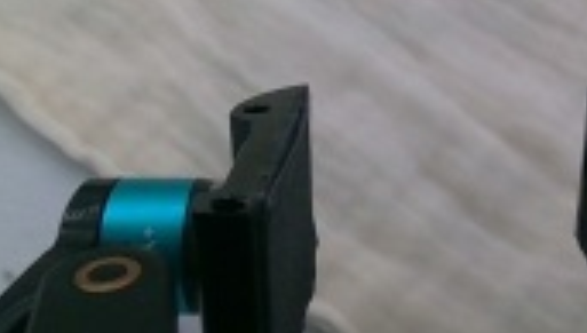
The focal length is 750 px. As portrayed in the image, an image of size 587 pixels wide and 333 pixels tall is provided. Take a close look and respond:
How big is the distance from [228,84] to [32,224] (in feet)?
0.15

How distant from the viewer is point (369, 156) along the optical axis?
0.14m

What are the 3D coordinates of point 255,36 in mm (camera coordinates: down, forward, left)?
(-28, 159, 8)

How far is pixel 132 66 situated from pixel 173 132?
1.8 cm

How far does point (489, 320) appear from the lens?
0.13 metres

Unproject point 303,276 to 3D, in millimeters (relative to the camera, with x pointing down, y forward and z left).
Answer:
(13, 90, -2)

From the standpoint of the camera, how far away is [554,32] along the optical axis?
0.520 feet

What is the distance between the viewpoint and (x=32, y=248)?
13.9 cm

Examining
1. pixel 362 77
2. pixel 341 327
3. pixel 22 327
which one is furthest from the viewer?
pixel 362 77

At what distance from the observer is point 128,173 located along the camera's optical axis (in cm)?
14.5

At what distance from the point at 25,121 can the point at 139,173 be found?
2.5 cm

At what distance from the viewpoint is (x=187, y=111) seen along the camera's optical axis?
0.495ft

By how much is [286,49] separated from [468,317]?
0.07 metres

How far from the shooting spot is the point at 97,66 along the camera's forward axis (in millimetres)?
156

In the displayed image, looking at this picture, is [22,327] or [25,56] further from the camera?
[25,56]

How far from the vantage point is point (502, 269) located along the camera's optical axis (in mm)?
135

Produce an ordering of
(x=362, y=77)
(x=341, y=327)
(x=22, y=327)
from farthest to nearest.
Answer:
(x=362, y=77)
(x=341, y=327)
(x=22, y=327)

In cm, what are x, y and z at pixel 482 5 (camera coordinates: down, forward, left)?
(-3.6, 16.2, -4.3)

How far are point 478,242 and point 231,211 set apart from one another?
76mm

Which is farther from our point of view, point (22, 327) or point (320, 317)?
point (320, 317)

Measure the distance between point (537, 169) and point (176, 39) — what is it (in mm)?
79

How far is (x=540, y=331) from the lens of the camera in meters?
0.13

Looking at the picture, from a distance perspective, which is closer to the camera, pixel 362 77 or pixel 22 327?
pixel 22 327
